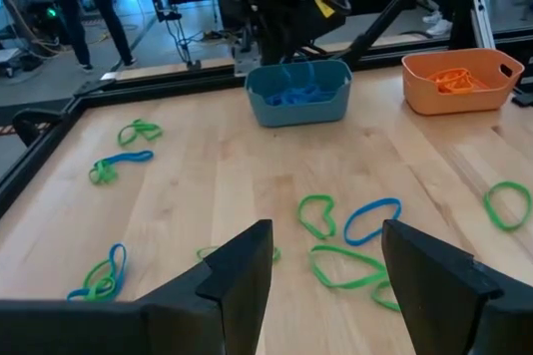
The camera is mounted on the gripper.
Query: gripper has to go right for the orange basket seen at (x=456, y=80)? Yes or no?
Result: Yes.
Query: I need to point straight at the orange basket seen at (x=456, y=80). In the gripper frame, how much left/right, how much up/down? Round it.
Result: It's 21 centimetres right and 4 centimetres up in the gripper's frame.
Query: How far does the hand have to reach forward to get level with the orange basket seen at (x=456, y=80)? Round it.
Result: About 39 centimetres along the axis.
